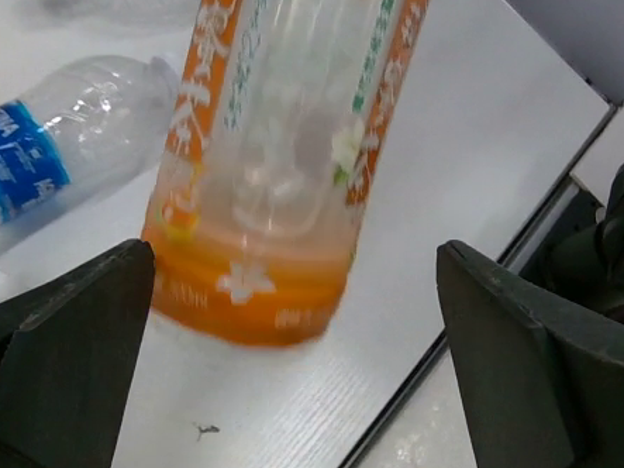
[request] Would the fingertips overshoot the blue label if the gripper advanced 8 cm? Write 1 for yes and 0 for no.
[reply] 0
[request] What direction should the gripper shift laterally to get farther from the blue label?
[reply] right
